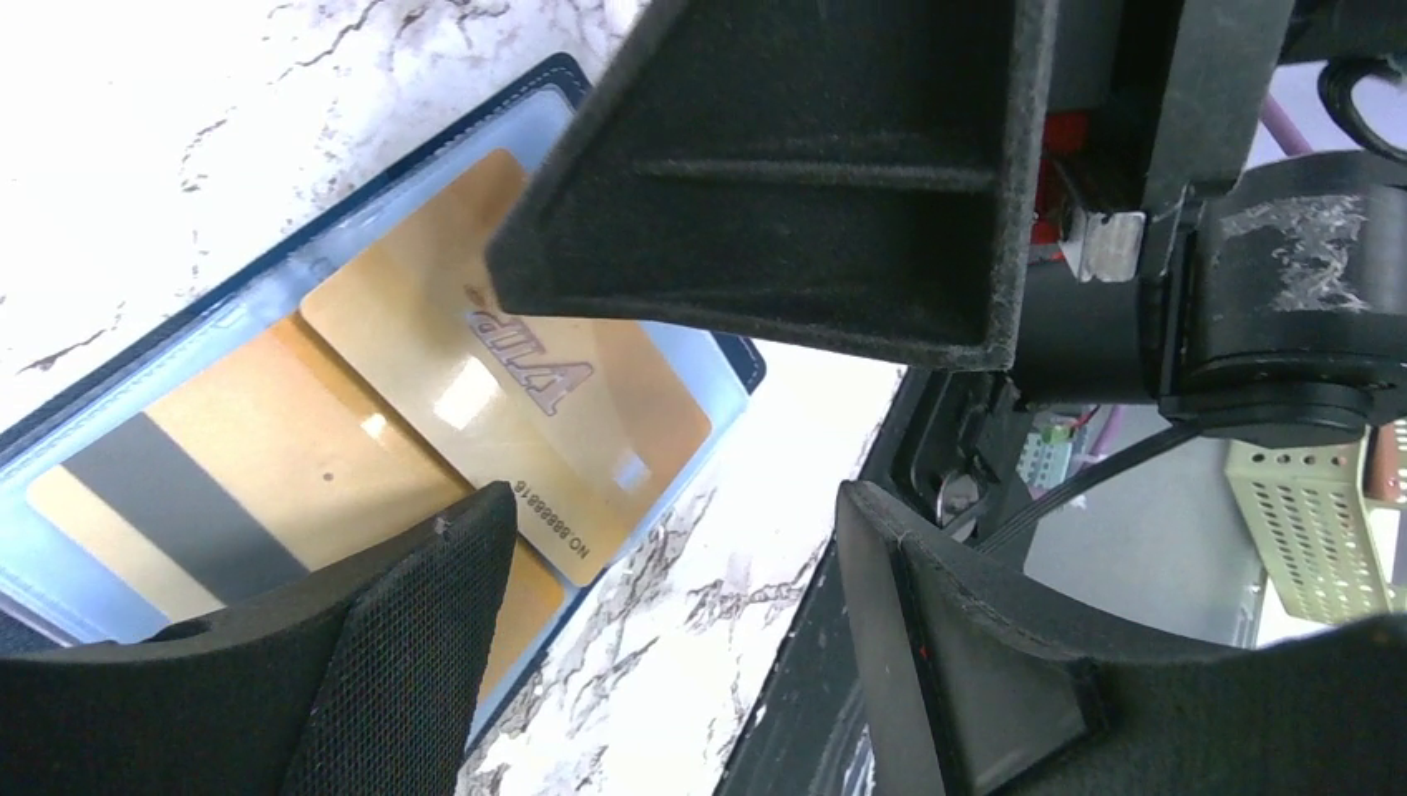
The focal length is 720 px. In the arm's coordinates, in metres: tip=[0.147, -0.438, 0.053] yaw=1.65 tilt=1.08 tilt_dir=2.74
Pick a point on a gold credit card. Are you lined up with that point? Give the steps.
Gold credit card: pixel (550, 402)
Spot straight below the gripper: (604, 488)
Error right in the image ~ -0.014 m
Error up in the image ~ 0.020 m
Image right, in the arm's axes = (cos(yaw), sin(yaw)) = (cos(1.65), sin(1.65)) = (-0.079, 0.997)
Image up, in the arm's axes = (-sin(yaw), cos(yaw)) = (-0.997, -0.079)
Move = error right * image right + error up * image up = -0.014 * (-0.079, 0.997) + 0.020 * (-0.997, -0.079) = (-0.019, -0.016) m
Target = tip + move = (0.147, -0.438) + (-0.019, -0.016) = (0.128, -0.454) m
Length of the move = sqrt((-0.019)**2 + (-0.016)**2) = 0.025 m
Lined up (within 0.02 m)? 0.025 >= 0.02, so no
